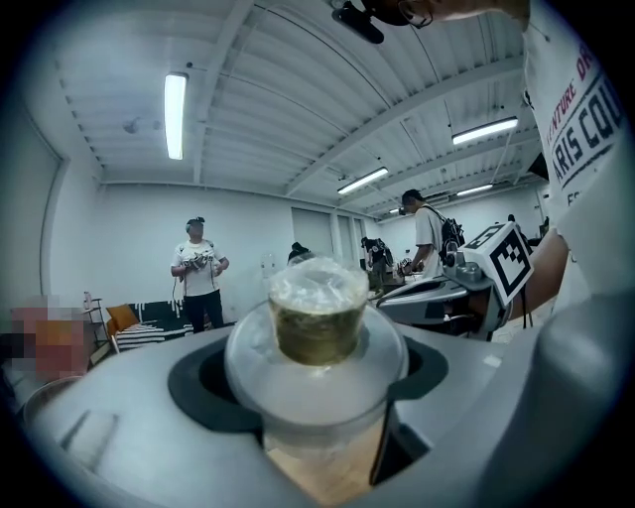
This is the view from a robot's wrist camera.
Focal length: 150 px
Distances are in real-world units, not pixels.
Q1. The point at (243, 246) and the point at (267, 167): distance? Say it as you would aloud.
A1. one hundred sixty-eight centimetres

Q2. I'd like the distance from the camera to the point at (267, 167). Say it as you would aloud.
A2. two hundred sixty-one centimetres

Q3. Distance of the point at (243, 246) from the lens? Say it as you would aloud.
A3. two hundred ninety-five centimetres

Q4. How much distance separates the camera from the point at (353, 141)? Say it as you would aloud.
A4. one hundred ninety-six centimetres

